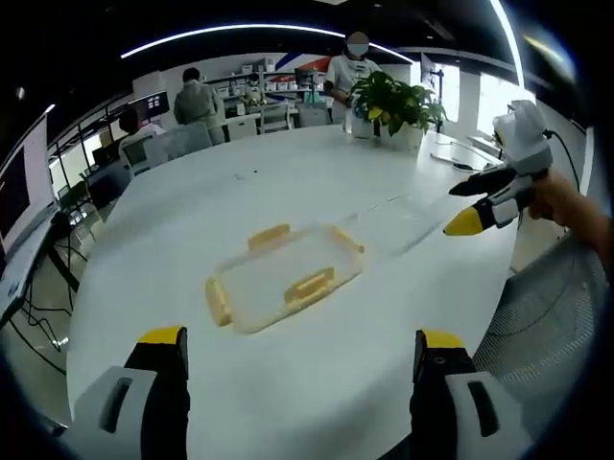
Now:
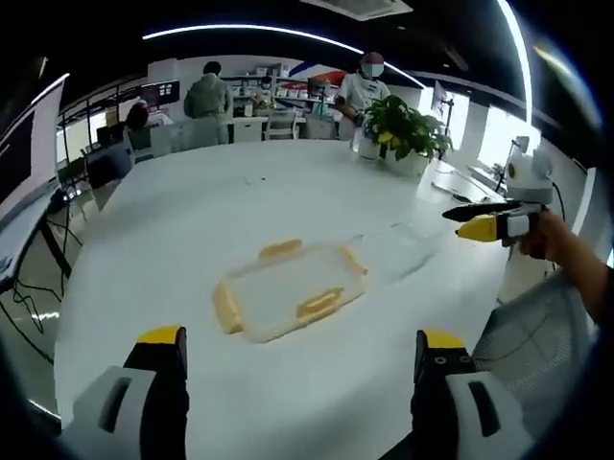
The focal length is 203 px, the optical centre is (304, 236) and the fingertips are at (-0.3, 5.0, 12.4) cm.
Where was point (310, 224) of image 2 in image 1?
[302, 209]
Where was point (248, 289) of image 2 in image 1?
[237, 280]
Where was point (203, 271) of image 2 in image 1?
[196, 268]
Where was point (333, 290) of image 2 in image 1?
[324, 271]
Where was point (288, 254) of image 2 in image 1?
[277, 240]
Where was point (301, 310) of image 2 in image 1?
[290, 294]
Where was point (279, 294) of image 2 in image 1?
[269, 281]
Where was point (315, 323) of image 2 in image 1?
[308, 307]
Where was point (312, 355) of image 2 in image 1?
[306, 341]
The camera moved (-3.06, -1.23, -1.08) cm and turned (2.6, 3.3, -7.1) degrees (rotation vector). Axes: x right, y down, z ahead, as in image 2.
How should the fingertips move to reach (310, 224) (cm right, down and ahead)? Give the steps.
In image 1: (302, 209)
Lens distortion: small
With the camera's turn undone = (302, 209) rotated by (-2.6, -3.3, 7.1) degrees = (293, 218)
Shift in x = 293 - 310 = -17 px
Pixels from centre = 293 - 304 = -11 px
Depth = (focal length * move right - pixels from centre * move ahead) / shift = (203 * (-3.06) - (-11) * (-1.08)) / (-17) = (-621.18 - 11.88) / (-17) = -633.06 / (-17) = 37.2 cm
Right of the camera = (x - centre x) * depth / focal length = (310 - 304) * 37.2 / 203 = 1.1 cm
Down from the camera = (y - centre y) * depth / focal length = (224 - 236) * 37.2 / 203 = -2.2 cm
From the fingertips = (right, down, depth) - fingertips = (1.1, -2.2, 37.2) - (-0.3, 5.0, 12.4) = (1.4, -7.2, 24.8) cm
Between the fingers? no
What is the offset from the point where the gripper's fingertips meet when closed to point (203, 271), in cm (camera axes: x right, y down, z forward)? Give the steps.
In image 1: (196, 268)
Lens distortion: too large to triangulate
Estimated depth: about 25.8 cm
Right of the camera: about -14.1 cm
Down from the camera: about 4.9 cm
From the fingertips = (right, down, depth) - fingertips = (-14.1, 4.9, 25.8) - (-0.3, 5.0, 12.4) = (-13.8, -0.1, 13.4) cm
Between the fingers? no
